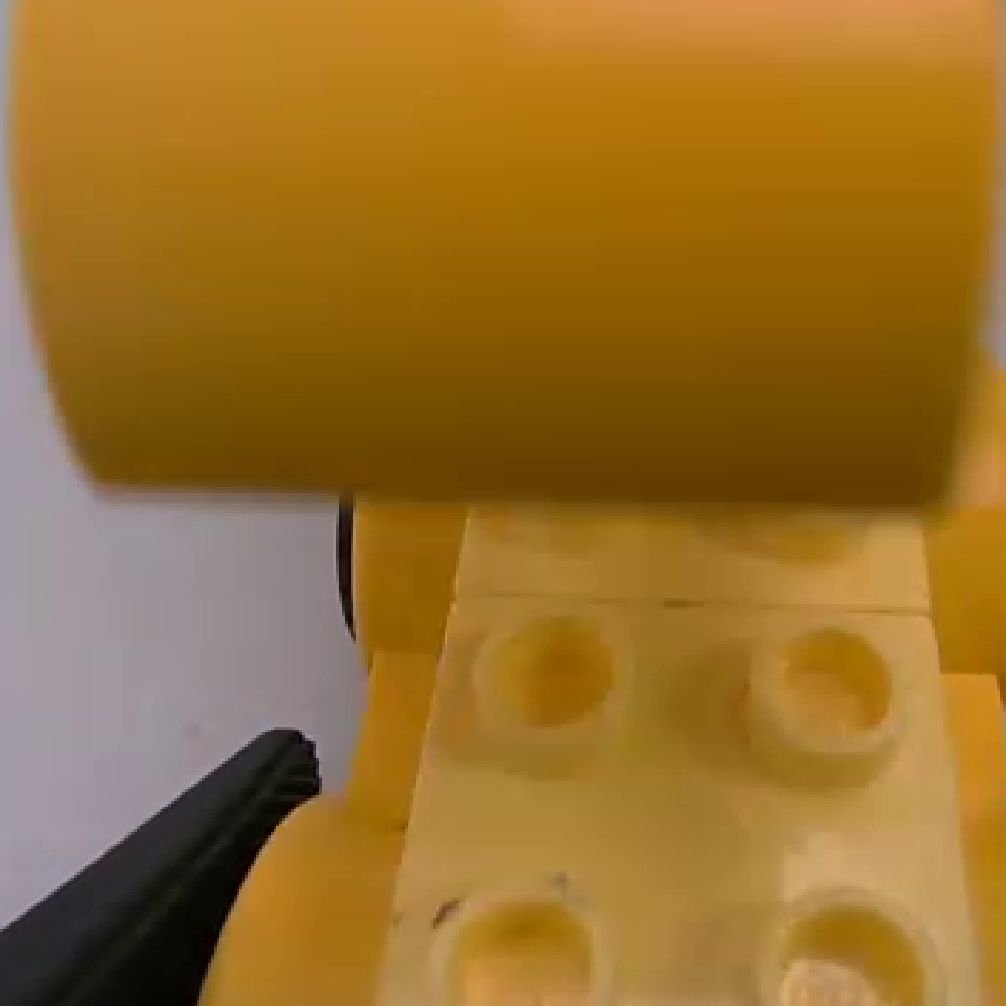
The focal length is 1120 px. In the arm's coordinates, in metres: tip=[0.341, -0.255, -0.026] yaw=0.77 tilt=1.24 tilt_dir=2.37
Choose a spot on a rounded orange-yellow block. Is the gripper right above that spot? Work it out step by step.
Rounded orange-yellow block: pixel (511, 200)
Going straight down, the gripper lands at: (671, 784)
Offset right in the image ~ 0.000 m
Offset up in the image ~ -0.013 m (as if seen from straight overhead; perspective puts the point's pixel above the landing spot)
Image right, in the arm's axes = (cos(yaw), sin(yaw)) = (cos(0.77), sin(0.77)) = (0.718, 0.696)
Image up, in the arm's axes = (-sin(yaw), cos(yaw)) = (-0.696, 0.718)
Move = offset right * image right + offset up * image up = 0.000 * (0.718, 0.696) + (-0.013) * (-0.696, 0.718) = (0.009, -0.009) m
Target = tip + move = (0.341, -0.255) + (0.009, -0.009) = (0.350, -0.264) m
Distance to move = sqrt(0.009**2 + (-0.009)**2) = 0.013 m
Lined up (within 0.02 m)? 0.013 < 0.02, so yes
